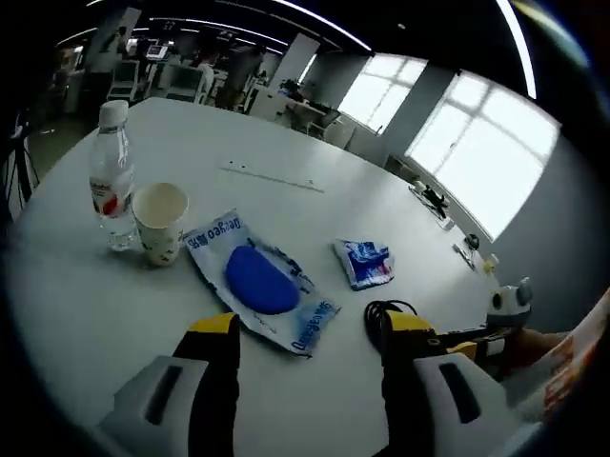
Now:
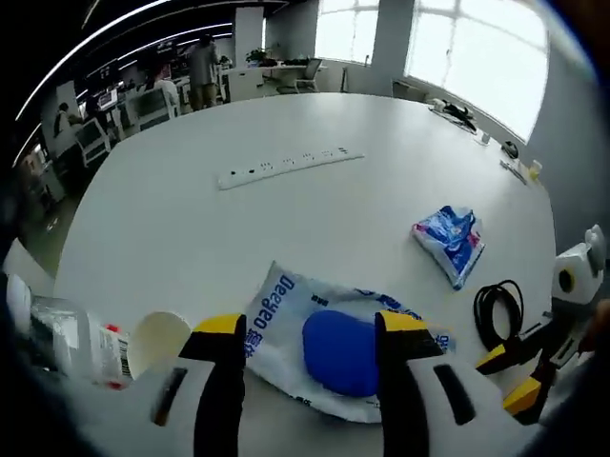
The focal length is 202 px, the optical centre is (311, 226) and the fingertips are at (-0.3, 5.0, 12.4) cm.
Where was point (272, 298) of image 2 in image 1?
[225, 225]
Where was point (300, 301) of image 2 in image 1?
[239, 236]
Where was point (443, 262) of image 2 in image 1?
[346, 264]
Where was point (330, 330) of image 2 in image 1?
[249, 259]
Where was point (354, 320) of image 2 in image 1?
[269, 263]
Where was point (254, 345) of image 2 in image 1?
[200, 244]
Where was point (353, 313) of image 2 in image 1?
[269, 259]
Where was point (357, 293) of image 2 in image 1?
[276, 250]
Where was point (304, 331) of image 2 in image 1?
[233, 253]
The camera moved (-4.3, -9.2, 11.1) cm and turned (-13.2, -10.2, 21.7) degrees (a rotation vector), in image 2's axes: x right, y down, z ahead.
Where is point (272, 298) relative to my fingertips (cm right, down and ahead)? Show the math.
Match in image 1: (225, 225)
Lens distortion: small
Without the rotation = (225, 225) rotated by (13.2, 10.2, -21.7) degrees = (260, 204)
Shift in y = 204 - 298 = -94 px
Pixels from centre = 204 - 226 = -22 px
Depth = (focal length * move down - pixels from centre * move ahead) / shift = (202 * (-9.2) - (-22) * 11.1) / (-94) = (-1858.4 - (-244.2)) / (-94) = -1614.2 / (-94) = 17.2 cm
Right of the camera ≈ -3.5 cm
Down from the camera ≈ 6.5 cm
From the fingertips = (right, down, depth) - fingertips = (-3.5, 6.5, 17.2) - (-0.3, 5.0, 12.4) = (-3.2, 1.5, 4.8) cm
Between the fingers? no
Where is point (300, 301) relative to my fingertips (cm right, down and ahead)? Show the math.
Match in image 1: (239, 236)
Lens distortion: small
Without the rotation = (239, 236) rotated by (13.2, 10.2, -21.7) degrees = (277, 209)
Shift in y = 209 - 301 = -92 px
Pixels from centre = 209 - 226 = -17 px
Depth = (focal length * move down - pixels from centre * move ahead) / shift = (202 * (-9.2) - (-17) * 11.1) / (-92) = (-1858.4 - (-188.7)) / (-92) = -1669.7 / (-92) = 18.1 cm
Right of the camera ≈ -1.0 cm
Down from the camera ≈ 7.1 cm
From the fingertips = (right, down, depth) - fingertips = (-1.0, 7.1, 18.1) - (-0.3, 5.0, 12.4) = (-0.7, 2.1, 5.7) cm
Between the fingers? no
